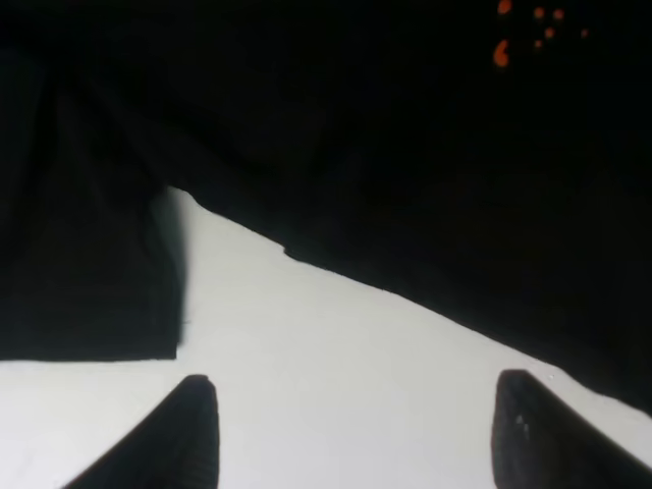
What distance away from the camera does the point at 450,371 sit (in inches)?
9.11

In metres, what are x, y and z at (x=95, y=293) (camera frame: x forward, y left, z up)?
(0.221, 0.081, -0.019)

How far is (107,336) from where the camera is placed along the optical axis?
0.223 meters

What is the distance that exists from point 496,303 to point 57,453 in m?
0.169

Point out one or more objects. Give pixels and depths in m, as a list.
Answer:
- sleeve (83, 276): 0.220 m

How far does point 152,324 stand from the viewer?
0.222m

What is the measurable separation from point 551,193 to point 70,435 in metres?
0.193

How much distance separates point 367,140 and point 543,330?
94mm

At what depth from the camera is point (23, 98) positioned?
210 millimetres

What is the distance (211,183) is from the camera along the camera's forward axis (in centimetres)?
21.7

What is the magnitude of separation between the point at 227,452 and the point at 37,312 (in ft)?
0.279

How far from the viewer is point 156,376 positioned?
226 millimetres

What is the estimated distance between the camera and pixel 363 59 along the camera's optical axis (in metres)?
0.214

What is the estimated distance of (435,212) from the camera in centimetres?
21.9

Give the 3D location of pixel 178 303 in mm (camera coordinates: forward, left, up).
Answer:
(224, 53, -22)
